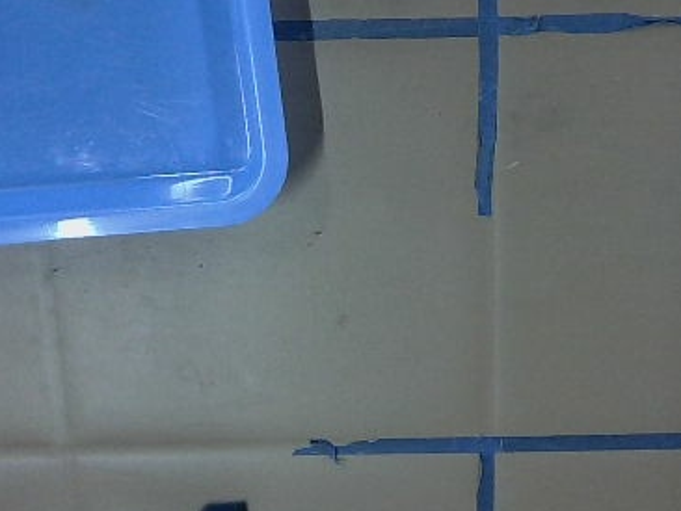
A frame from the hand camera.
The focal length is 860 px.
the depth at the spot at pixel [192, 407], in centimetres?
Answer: 52.0 centimetres, roughly.
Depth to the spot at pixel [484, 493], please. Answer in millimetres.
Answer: It's 515 millimetres away.
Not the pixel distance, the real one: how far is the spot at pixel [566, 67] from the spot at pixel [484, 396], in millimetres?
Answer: About 194 millimetres, straight-line.
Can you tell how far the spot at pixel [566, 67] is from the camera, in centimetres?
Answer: About 43.9 centimetres.
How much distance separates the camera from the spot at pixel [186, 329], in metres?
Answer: Close to 0.506 metres.
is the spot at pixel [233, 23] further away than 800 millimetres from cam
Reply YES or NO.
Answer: NO.
